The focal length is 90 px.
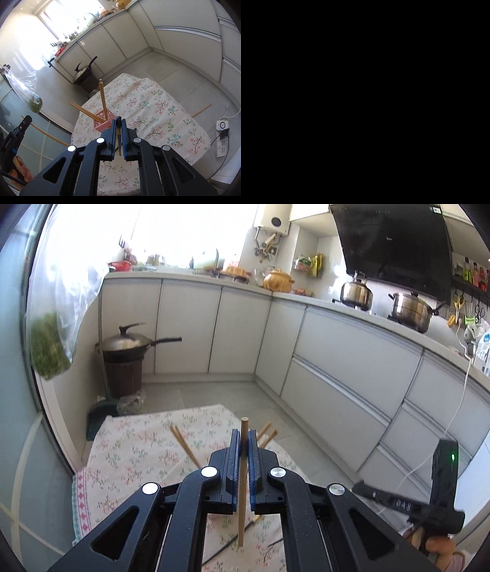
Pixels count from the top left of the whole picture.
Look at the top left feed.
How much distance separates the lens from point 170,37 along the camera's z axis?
1.957ft

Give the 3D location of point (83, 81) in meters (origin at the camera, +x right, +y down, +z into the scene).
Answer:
(-0.431, -0.221, 1.036)

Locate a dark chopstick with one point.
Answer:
(118,136)

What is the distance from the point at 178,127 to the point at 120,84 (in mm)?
432

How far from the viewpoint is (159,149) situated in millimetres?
69

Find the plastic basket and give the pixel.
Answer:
[104, 122]

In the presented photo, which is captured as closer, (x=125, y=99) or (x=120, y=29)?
(x=125, y=99)

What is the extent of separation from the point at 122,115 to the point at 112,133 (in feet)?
1.13

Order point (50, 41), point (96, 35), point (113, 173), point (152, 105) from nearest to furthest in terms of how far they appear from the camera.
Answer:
point (113, 173) < point (152, 105) < point (96, 35) < point (50, 41)

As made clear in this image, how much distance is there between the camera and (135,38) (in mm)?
1081

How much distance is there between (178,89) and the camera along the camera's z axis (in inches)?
24.50

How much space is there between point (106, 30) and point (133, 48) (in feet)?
1.53

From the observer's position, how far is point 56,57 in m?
1.02

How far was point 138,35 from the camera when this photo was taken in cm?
105.2

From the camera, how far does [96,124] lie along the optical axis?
0.35 m

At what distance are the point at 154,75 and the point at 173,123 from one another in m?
0.72

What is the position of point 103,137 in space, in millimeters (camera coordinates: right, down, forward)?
(-14, 35, 80)

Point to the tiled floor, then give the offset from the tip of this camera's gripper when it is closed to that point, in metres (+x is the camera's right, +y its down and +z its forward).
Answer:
(181, 72), offset (0.574, -0.291, 0.566)

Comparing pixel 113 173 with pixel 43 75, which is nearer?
pixel 113 173

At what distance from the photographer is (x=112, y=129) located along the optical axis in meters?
0.10

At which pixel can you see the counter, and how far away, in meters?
[91,32], 0.927 meters
